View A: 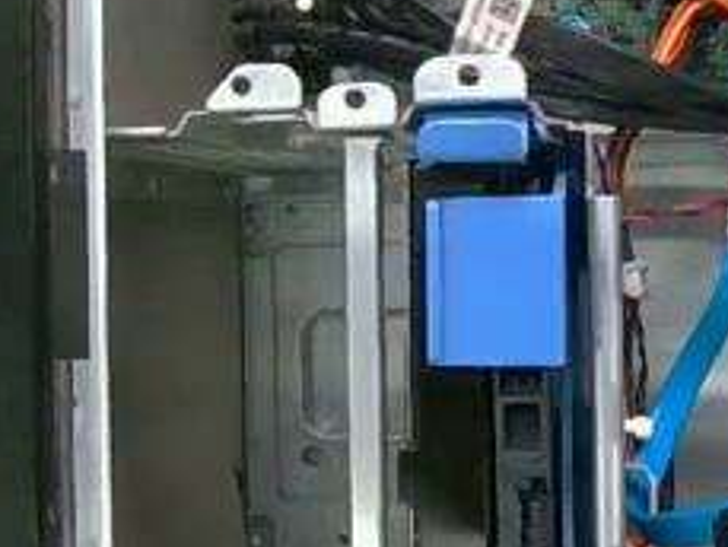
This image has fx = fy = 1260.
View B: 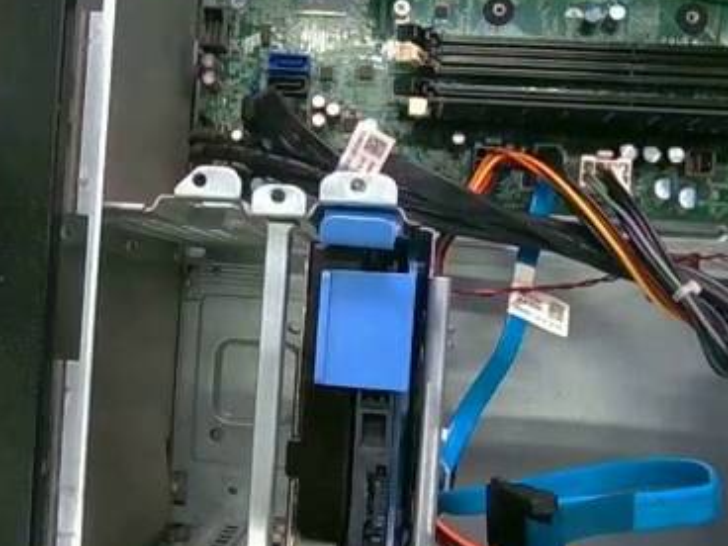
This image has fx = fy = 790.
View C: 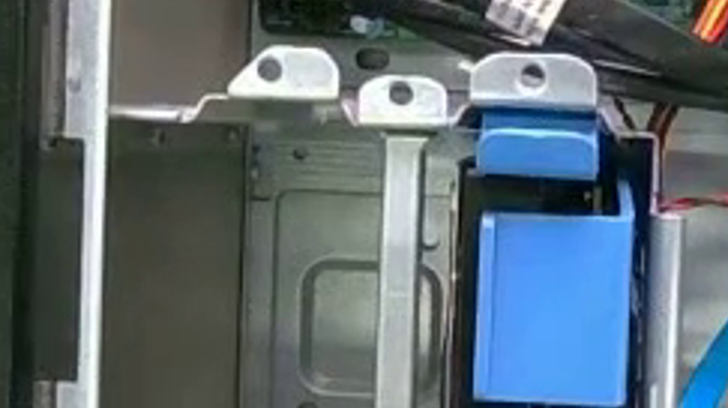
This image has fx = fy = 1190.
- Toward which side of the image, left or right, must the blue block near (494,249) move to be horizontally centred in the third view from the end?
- Left
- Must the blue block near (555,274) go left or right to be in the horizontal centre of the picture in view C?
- Left
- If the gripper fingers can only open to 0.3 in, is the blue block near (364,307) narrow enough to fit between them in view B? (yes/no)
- No
